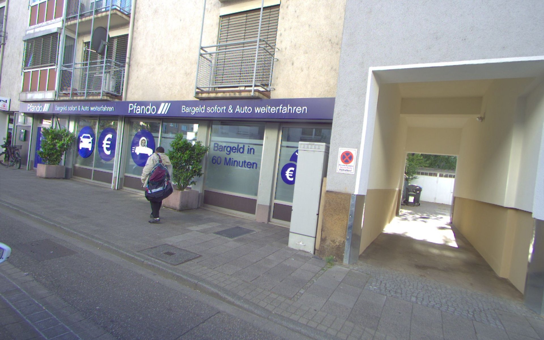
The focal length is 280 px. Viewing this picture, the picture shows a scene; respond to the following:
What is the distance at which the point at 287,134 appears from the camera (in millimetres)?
7268

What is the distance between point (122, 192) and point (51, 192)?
186 cm

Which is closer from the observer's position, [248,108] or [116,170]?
[248,108]

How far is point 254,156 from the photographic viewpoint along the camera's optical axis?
23.7 feet

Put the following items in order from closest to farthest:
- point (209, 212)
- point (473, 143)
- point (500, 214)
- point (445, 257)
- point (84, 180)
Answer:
point (500, 214), point (445, 257), point (209, 212), point (473, 143), point (84, 180)

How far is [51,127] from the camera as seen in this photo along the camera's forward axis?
10996mm

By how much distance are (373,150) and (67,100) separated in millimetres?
11055

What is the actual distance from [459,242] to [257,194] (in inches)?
231

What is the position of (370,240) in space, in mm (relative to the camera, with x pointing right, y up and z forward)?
(2183, -1361, 6259)

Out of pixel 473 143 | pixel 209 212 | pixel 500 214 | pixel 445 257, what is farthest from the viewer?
pixel 473 143

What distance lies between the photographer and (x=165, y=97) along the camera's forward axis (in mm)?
8723

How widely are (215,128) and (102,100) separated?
440 cm

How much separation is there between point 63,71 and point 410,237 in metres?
13.4

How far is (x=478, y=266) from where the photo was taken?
5552 mm

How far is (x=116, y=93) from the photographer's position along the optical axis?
9.63 meters

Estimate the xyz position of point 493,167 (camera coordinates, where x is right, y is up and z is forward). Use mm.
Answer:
(4858, 208, 6173)

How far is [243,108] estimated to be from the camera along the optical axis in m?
6.76

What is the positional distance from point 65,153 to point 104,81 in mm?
4068

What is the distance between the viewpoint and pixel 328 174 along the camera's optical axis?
5.02m

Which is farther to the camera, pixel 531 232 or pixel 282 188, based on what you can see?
pixel 282 188

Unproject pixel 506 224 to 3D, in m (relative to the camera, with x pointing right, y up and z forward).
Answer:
(4.20, -0.82, 5.04)

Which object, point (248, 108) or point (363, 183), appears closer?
point (363, 183)

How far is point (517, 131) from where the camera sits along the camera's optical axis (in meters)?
4.87
